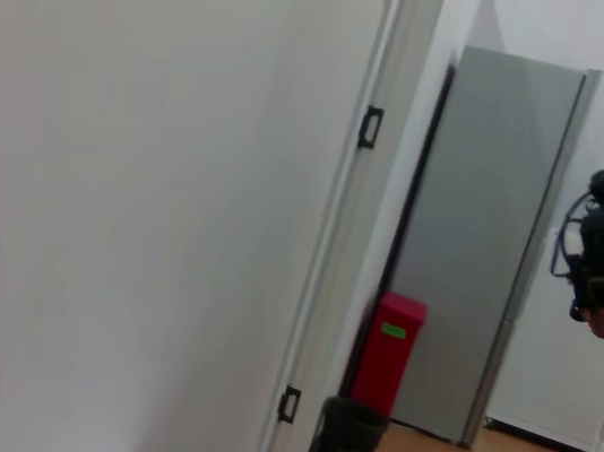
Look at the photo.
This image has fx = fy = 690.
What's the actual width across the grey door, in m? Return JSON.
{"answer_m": 0.50}
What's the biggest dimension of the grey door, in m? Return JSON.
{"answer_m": 1.62}
